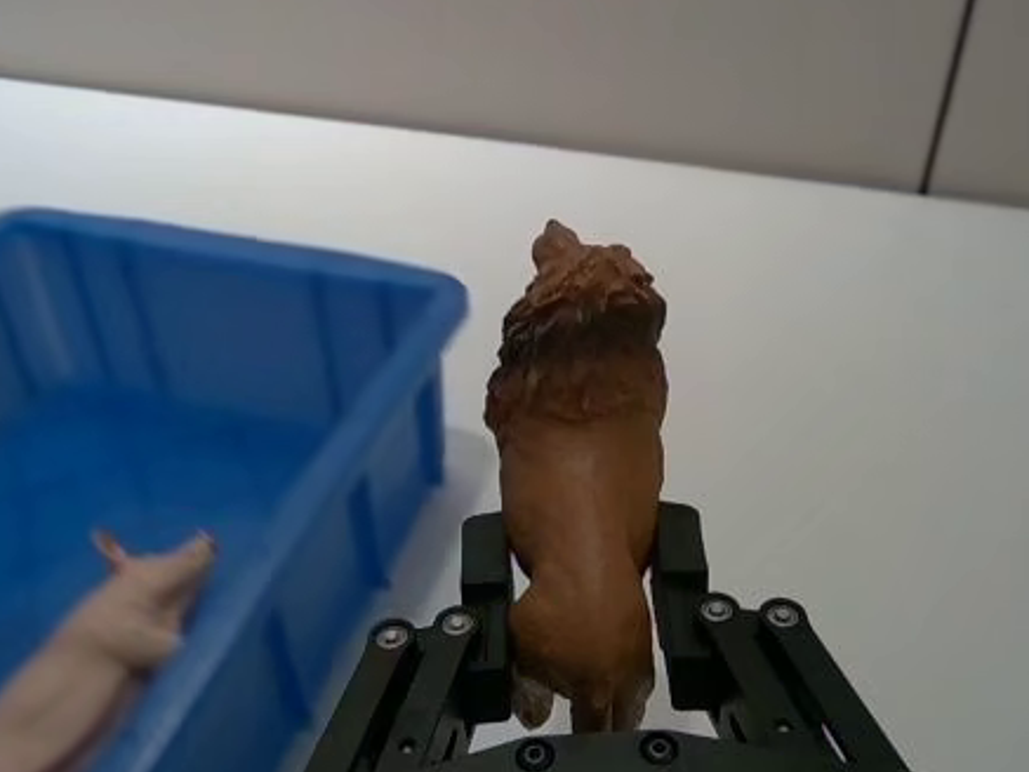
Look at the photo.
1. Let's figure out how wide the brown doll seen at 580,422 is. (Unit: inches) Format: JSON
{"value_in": 1.1}
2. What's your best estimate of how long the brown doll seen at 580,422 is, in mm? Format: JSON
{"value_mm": 79}
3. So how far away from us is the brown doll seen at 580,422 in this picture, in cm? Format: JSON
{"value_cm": 16.6}
